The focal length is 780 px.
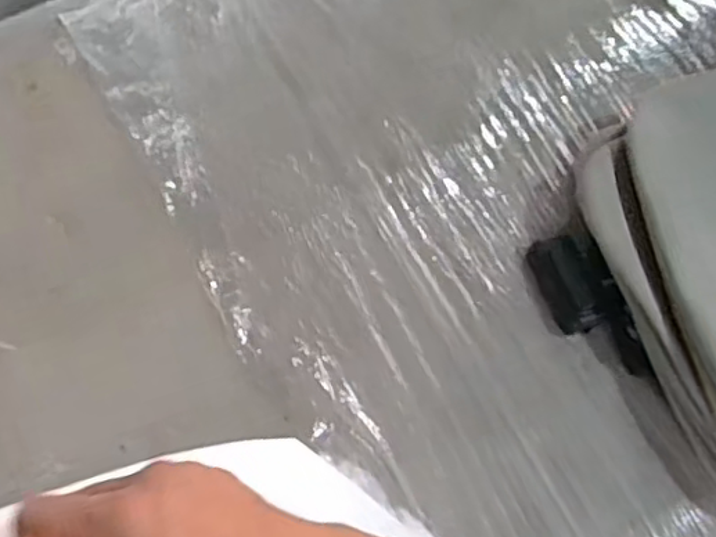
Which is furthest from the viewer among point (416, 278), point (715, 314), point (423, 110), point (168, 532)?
point (423, 110)

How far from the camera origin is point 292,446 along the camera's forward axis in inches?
28.15

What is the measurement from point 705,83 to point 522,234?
29.6 centimetres

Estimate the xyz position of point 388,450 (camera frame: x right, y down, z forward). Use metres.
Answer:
(0.030, 0.177, 0.738)

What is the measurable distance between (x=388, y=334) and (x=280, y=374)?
0.118 m

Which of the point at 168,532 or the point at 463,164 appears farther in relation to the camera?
the point at 463,164

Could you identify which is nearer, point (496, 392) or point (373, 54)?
point (496, 392)

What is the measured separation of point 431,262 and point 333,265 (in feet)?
0.345

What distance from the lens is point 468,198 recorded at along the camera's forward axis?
88.2cm

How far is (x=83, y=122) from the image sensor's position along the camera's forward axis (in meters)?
0.907

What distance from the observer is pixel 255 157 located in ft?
3.019

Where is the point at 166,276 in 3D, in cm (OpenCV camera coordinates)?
(-20.1, 1.1, 84.2)

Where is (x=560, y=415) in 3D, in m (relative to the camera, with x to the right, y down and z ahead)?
(0.199, 0.146, 0.744)

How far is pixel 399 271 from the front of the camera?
0.832 meters

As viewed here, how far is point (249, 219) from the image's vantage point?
0.875 m

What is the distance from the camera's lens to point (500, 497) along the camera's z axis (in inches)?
28.05

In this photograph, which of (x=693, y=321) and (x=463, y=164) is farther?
(x=463, y=164)

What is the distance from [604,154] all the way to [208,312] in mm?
454

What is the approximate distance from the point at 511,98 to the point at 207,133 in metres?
0.362

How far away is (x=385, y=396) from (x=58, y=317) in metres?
0.359

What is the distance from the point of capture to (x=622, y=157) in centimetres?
82.8

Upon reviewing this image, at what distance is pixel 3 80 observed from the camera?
3.265ft

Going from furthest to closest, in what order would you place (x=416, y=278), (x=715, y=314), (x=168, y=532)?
(x=416, y=278), (x=715, y=314), (x=168, y=532)
